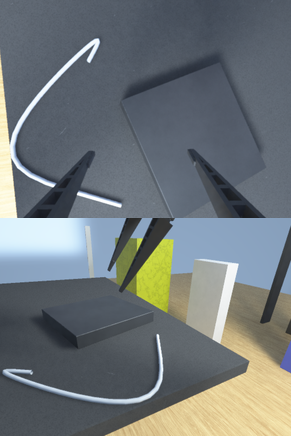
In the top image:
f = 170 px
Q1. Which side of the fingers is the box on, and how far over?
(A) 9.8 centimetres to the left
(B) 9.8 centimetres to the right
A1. B

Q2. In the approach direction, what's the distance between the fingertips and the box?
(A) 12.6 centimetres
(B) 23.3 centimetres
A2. A

